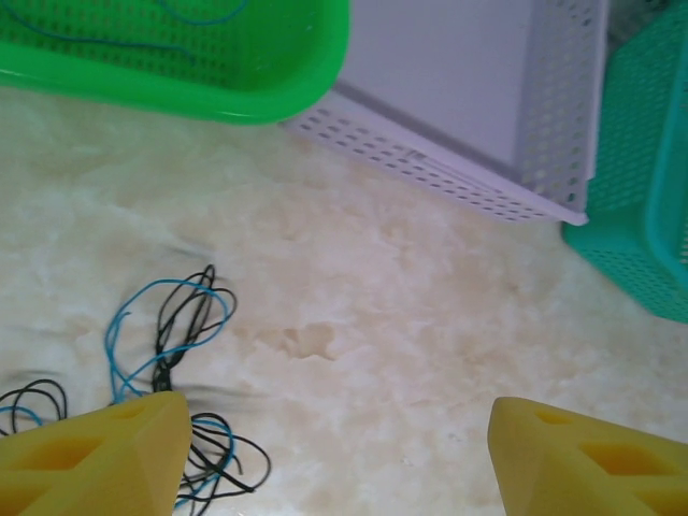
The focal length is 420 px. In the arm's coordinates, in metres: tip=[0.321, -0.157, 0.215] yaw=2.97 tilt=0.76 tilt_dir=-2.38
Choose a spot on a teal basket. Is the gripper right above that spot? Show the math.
Teal basket: pixel (634, 239)
Where the gripper would land: (185, 351)
Gap right in the picture ≈ 0.344 m
Gap up in the picture ≈ 0.089 m
Picture right, in the arm's axes = (cos(yaw), sin(yaw)) = (cos(2.97), sin(2.97)) = (-0.985, 0.171)
Picture up, in the arm's axes = (-sin(yaw), cos(yaw)) = (-0.171, -0.985)
Move = gap right × picture right + gap up × picture up = 0.344 × (-0.985, 0.171) + 0.089 × (-0.171, -0.985) = (-0.354, -0.029) m
Goal = tip + move = (0.321, -0.157) + (-0.354, -0.029) = (-0.033, -0.186) m
Distance to move = √((-0.354)² + (-0.029)²) = 0.355 m
Lined up (within 0.02 m)? 0.355 ≥ 0.02, so no
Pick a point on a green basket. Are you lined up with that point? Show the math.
Green basket: pixel (259, 67)
Where the gripper would land: (185, 351)
Gap right in the picture ≈ 0.031 m
Gap up in the picture ≈ 0.185 m
Picture right, in the arm's axes = (cos(yaw), sin(yaw)) = (cos(2.97), sin(2.97)) = (-0.985, 0.171)
Picture up, in the arm's axes = (-sin(yaw), cos(yaw)) = (-0.171, -0.985)
Move = gap right × picture right + gap up × picture up = 0.031 × (-0.985, 0.171) + 0.185 × (-0.171, -0.985) = (-0.062, -0.177) m
Goal = tip + move = (0.321, -0.157) + (-0.062, -0.177) = (0.259, -0.334) m
Distance to move = √((-0.062)² + (-0.177)²) = 0.188 m
Lined up (within 0.02 m)? 0.188 ≥ 0.02, so no
